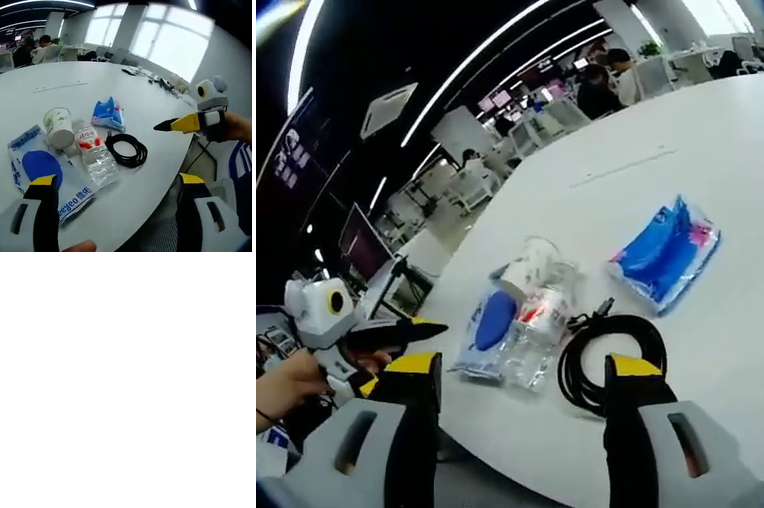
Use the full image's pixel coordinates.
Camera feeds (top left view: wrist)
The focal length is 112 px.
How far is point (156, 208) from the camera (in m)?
0.19
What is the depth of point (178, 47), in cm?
154.1
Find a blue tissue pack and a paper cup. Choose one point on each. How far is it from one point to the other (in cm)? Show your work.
Blue tissue pack: pixel (108, 114), depth ≈ 35.4 cm
Paper cup: pixel (59, 127), depth ≈ 19.8 cm
Gap in the image plane ≈ 9.8 cm
Depth gap = 35.4 − 19.8 = 15.6 cm
Straight-line distance = √(gap in the image plane² + depth gap²) = √(9.8² + 15.6²) = 18.4 cm
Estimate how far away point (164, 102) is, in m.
0.70
